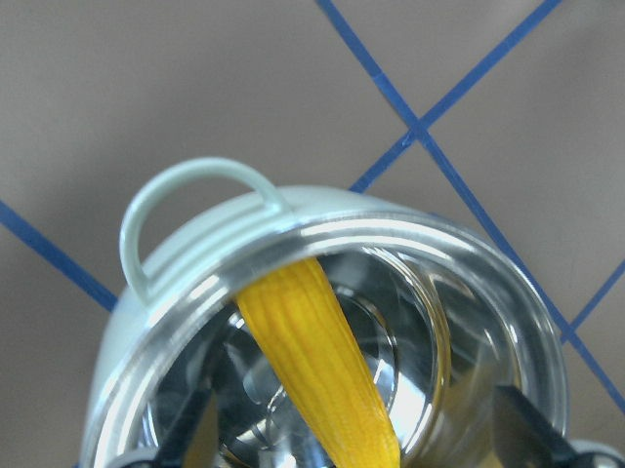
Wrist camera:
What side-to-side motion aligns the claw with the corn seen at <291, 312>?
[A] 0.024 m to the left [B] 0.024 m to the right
[A]
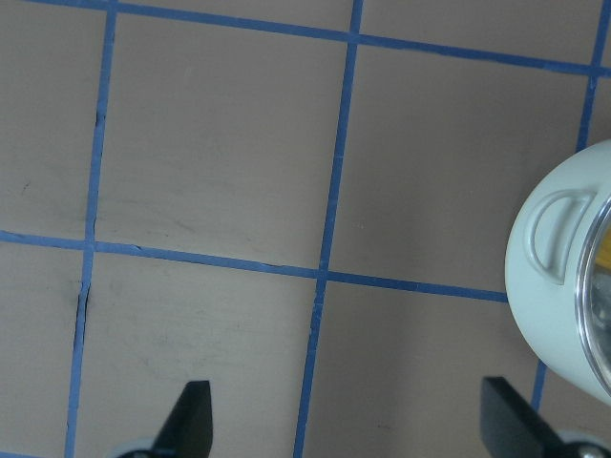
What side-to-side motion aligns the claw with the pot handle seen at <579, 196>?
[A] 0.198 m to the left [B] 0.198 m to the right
[B]
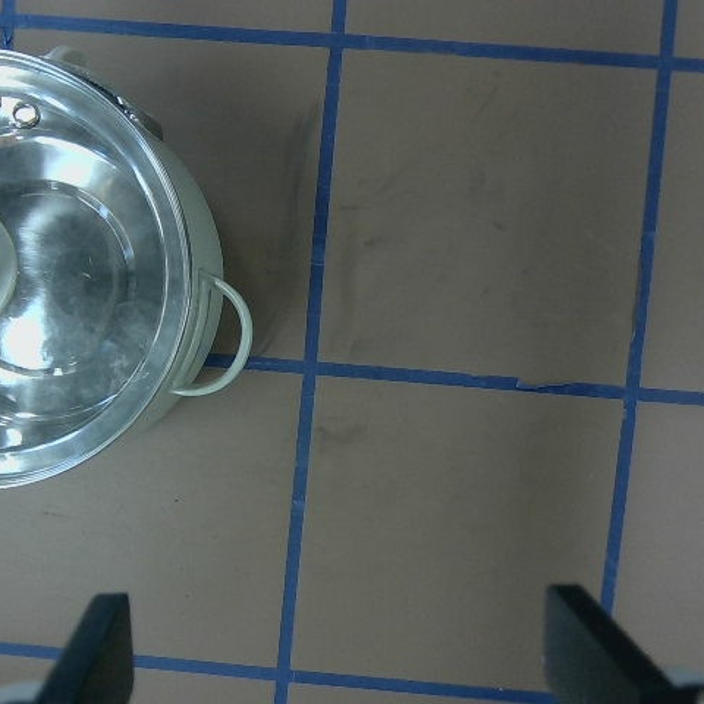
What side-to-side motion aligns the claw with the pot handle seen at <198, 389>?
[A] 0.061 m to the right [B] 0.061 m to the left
[B]
